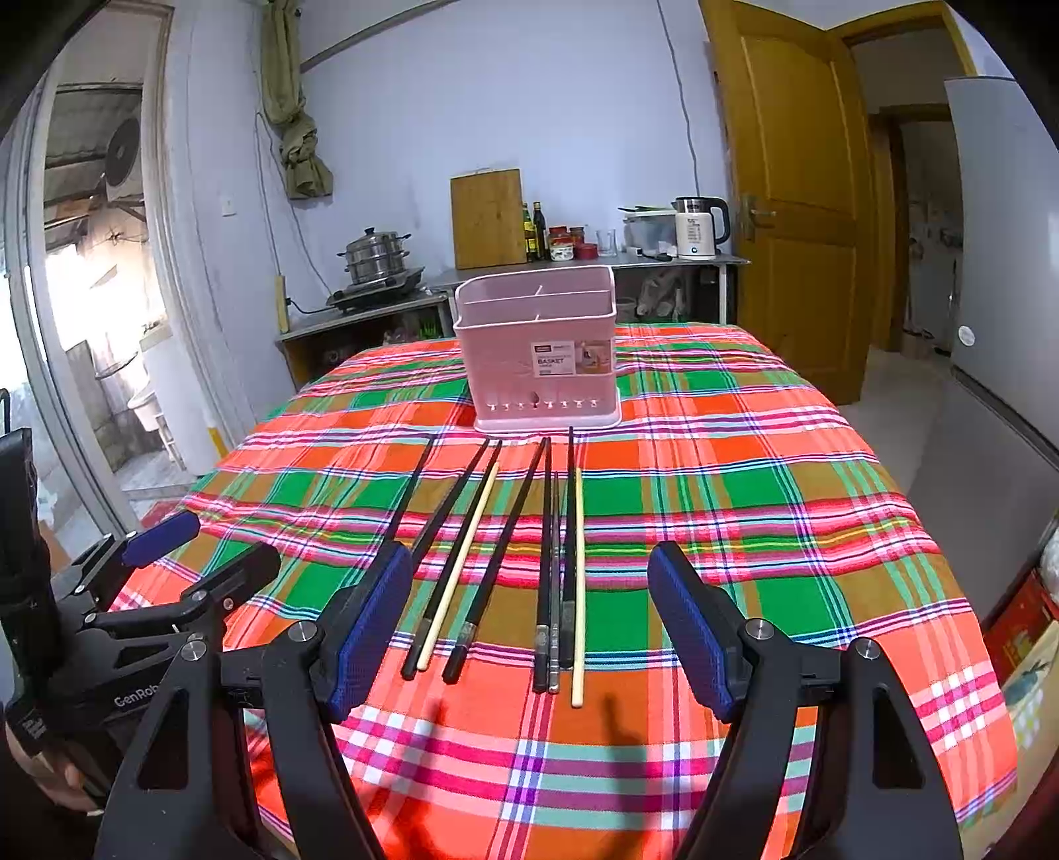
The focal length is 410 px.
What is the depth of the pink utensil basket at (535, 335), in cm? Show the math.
Physical span ~ 13.8 cm
Edges: (463, 355), (613, 345)
Apparent span = sqrt((613 - 463)**2 + (355 - 345)**2) = 150 px
Distance from the camera = focal length * physical span / apparent span = 410 * 13.8 / 150 = 37.7 cm
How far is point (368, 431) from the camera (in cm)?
44.1
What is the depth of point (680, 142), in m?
1.384
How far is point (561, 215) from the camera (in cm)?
161.2
